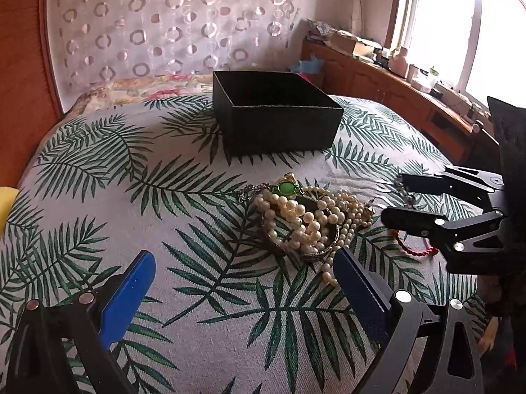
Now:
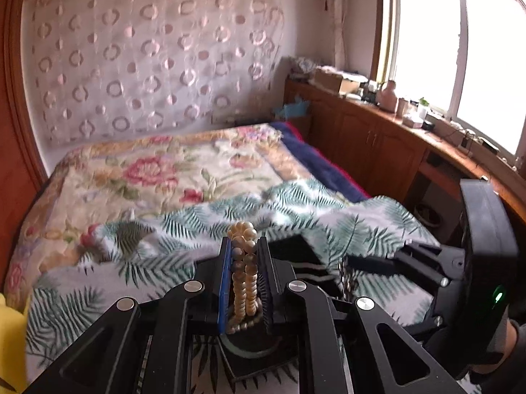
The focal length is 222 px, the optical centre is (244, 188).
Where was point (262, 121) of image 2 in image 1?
hidden
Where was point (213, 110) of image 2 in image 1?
[231, 62]
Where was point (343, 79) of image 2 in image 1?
[357, 42]
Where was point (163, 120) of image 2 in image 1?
[182, 68]
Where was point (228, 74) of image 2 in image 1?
[248, 30]
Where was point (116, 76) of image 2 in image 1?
[139, 25]
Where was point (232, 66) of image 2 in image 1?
[251, 23]
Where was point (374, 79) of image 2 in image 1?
[388, 47]
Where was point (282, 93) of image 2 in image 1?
[299, 52]
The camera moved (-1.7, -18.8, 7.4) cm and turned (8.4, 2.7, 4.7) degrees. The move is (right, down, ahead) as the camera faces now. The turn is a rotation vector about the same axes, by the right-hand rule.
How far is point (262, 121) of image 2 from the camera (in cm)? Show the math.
In image 1: hidden, so can't triangulate
Depth by eye ~ 210.1 cm
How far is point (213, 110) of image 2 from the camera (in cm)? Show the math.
In image 1: (231, 62)
Lens distortion: too large to triangulate
Depth by eye ~ 196.4 cm
